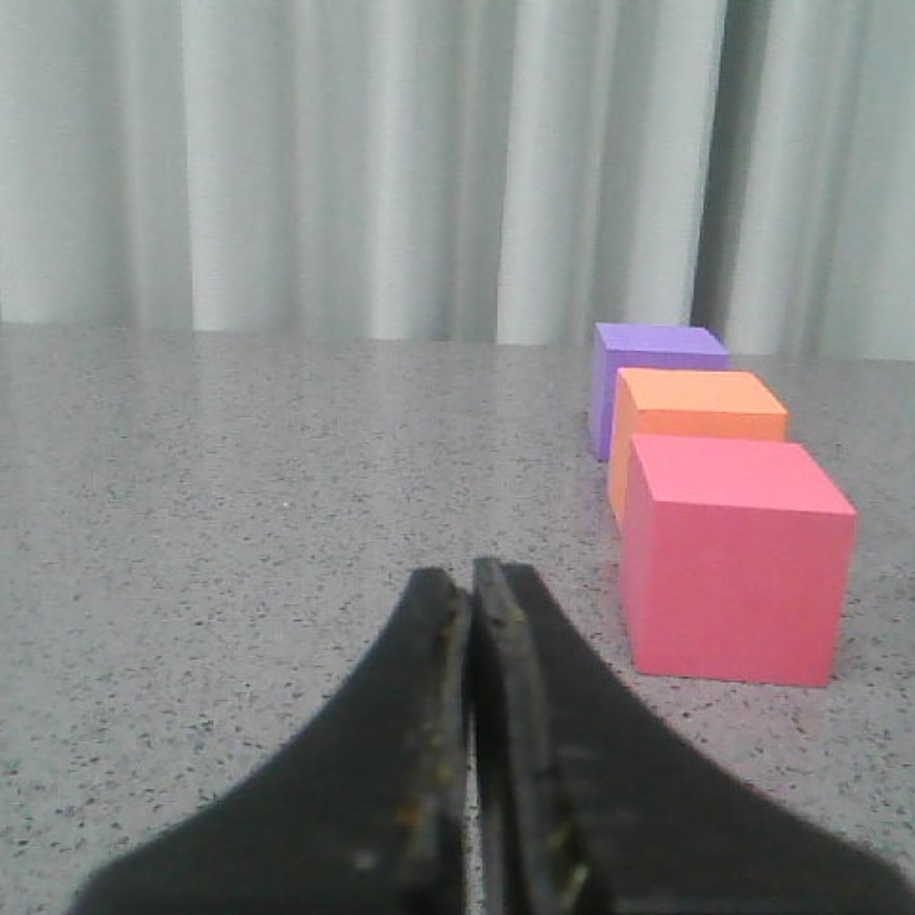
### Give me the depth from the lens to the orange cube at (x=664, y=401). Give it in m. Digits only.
0.375

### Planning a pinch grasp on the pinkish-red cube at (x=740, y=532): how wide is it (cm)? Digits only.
7.2

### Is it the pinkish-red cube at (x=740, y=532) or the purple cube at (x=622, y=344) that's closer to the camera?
pinkish-red cube

